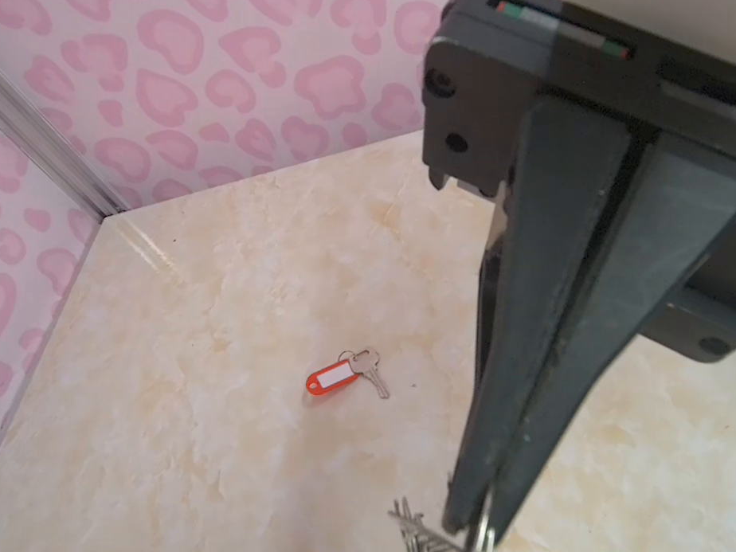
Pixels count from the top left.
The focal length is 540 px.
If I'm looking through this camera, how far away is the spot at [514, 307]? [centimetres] Depth: 9.8 centimetres.
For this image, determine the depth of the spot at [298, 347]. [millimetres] It's 515 millimetres away.
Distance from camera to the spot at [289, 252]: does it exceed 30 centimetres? yes
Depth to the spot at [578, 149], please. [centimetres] About 10.1 centimetres.
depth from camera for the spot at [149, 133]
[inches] The camera is 29.3 inches from the spot at [149, 133].
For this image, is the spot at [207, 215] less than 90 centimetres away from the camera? yes
